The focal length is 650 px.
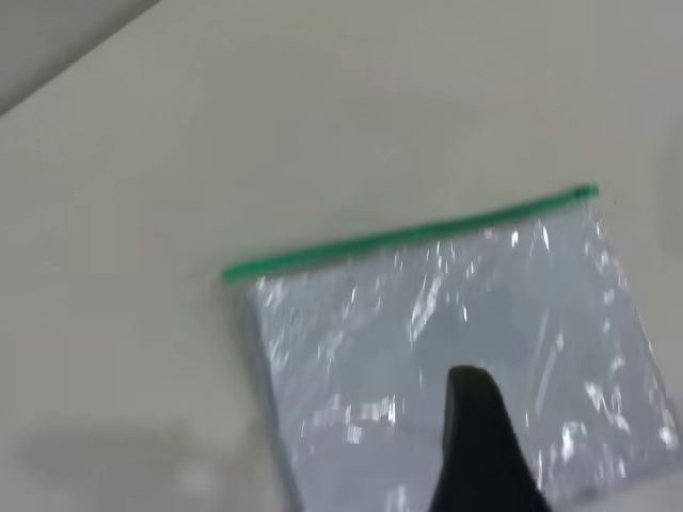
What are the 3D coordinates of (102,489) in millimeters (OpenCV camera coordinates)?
(-149, 137, 401)

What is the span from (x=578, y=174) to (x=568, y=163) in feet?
0.037

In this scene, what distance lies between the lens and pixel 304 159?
1.555 feet

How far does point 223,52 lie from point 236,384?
0.785 ft

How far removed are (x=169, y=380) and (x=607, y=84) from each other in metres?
0.391

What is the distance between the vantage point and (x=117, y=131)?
44.6cm

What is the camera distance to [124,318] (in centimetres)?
41.9

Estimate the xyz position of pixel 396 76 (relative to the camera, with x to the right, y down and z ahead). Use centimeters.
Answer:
(3.6, -14.0, 48.9)

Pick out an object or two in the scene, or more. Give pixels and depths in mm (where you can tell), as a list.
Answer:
- bag (427, 352)
- zipper (404, 238): 458 mm

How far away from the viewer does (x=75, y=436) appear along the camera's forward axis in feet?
1.316

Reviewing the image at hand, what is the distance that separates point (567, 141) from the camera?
0.495m

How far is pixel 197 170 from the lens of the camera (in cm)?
45.4

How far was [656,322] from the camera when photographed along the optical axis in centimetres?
46.6

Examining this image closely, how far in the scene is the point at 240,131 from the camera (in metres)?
0.469

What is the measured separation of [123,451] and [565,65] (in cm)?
42.1
